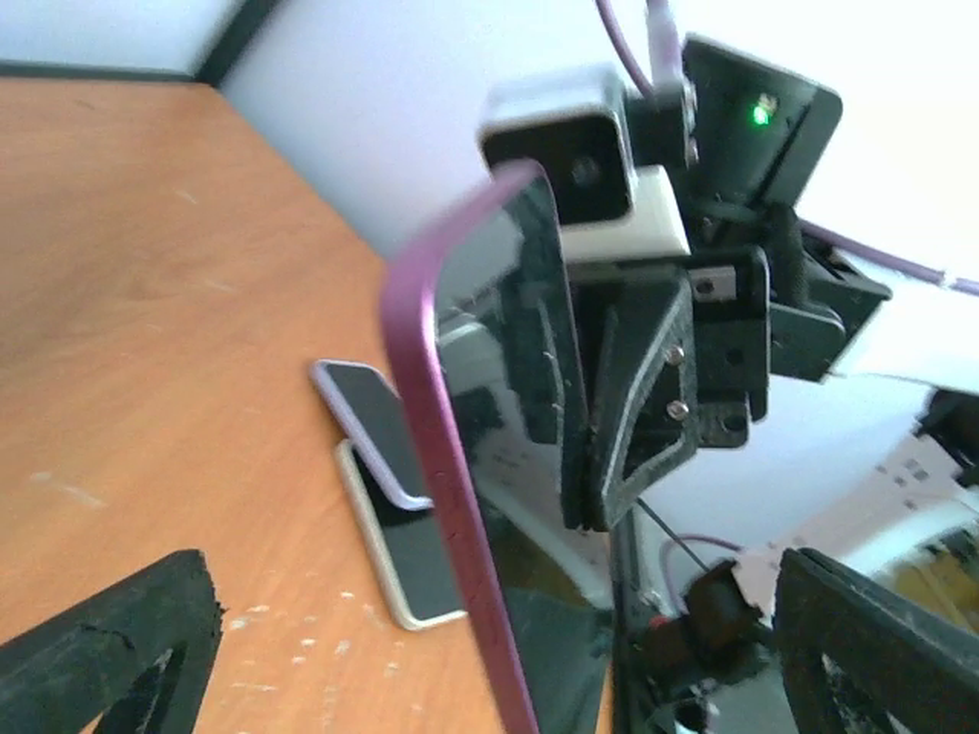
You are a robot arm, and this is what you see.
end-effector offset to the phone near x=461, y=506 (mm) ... 5 to the left, 14 up, 2 forward
